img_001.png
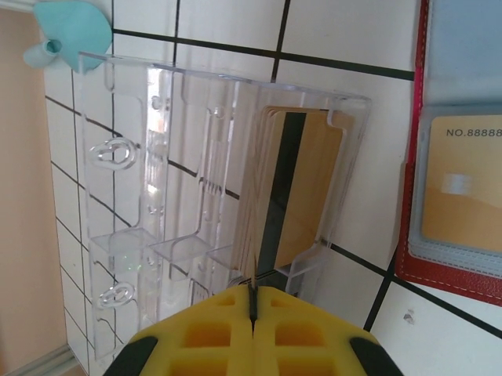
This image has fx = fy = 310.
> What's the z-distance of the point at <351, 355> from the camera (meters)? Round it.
0.06 metres
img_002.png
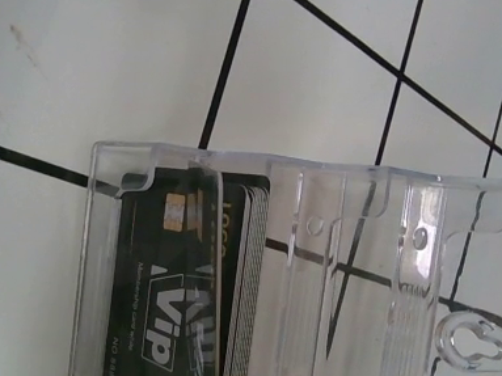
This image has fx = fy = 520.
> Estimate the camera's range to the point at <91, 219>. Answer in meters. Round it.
0.17 metres
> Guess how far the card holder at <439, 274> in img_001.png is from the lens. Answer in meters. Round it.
0.14 metres
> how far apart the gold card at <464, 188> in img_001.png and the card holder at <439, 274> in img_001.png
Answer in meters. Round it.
0.04 metres
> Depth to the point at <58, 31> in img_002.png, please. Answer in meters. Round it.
0.16 metres
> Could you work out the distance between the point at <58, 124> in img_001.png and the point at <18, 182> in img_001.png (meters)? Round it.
0.14 metres
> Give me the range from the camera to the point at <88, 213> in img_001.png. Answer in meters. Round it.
0.42 metres
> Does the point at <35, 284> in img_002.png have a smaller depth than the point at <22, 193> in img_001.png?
yes
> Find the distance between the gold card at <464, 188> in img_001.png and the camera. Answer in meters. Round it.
0.13 metres
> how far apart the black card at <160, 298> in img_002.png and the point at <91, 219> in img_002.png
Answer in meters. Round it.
0.04 metres
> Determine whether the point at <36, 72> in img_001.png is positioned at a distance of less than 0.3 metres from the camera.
no
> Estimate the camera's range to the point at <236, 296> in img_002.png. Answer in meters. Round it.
0.14 metres
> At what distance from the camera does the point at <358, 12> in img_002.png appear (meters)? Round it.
0.24 metres
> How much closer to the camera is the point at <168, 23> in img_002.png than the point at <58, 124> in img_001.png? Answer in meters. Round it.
0.25 metres
